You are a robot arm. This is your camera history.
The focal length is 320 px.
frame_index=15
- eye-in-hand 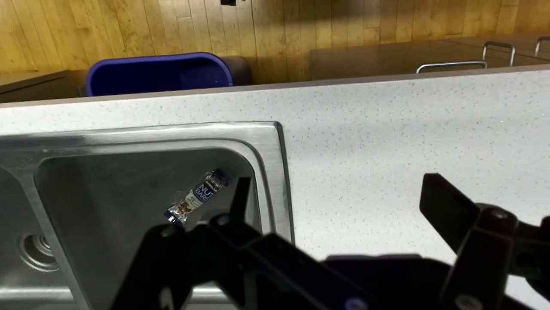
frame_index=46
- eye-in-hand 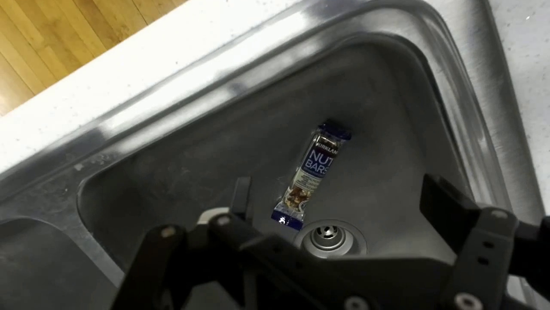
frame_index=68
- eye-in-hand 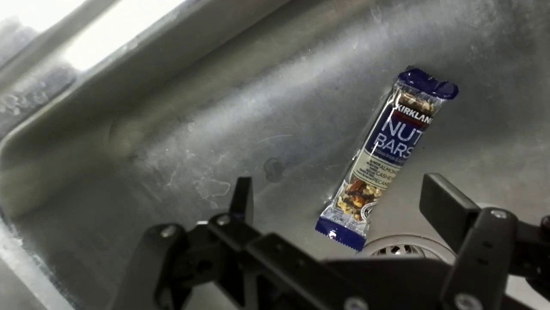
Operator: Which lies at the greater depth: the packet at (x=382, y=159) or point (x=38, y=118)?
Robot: the packet at (x=382, y=159)
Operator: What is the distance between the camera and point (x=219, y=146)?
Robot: 28.3 cm
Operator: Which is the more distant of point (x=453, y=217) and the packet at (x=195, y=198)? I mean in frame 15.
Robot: the packet at (x=195, y=198)
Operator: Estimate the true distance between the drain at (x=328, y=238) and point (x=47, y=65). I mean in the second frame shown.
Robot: 122.0 cm
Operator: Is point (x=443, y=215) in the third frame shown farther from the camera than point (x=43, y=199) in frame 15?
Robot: no
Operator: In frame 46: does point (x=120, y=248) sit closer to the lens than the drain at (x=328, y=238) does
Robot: yes
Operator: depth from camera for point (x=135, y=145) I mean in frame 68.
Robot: 28.9 cm
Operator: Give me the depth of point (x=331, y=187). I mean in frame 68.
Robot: 28.0 cm
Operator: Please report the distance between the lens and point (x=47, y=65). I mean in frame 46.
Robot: 114.3 cm
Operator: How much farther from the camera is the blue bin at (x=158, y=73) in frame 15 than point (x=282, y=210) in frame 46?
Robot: 39.3 cm
